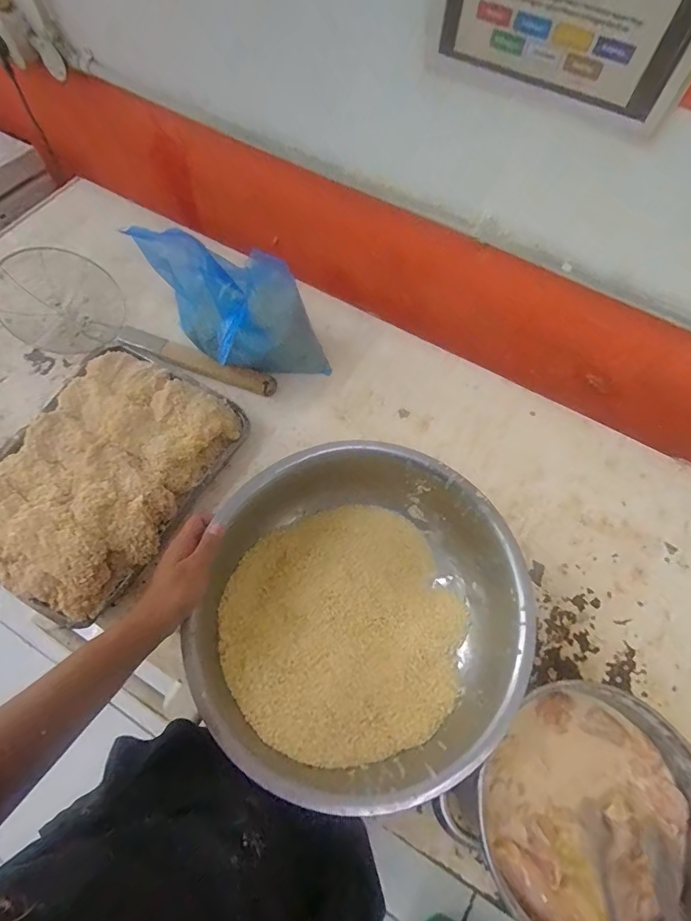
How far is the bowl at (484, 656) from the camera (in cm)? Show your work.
Edges: (357, 442), (357, 817)
Actual span ≈ 45.4 cm
Span in pixels = 817 − 442 = 375 px
Focal length ≈ 450 px
Distance from the camera = focal length × actual span ÷ span in pixels = 450 × 45.4 ÷ 375 = 54.5 cm
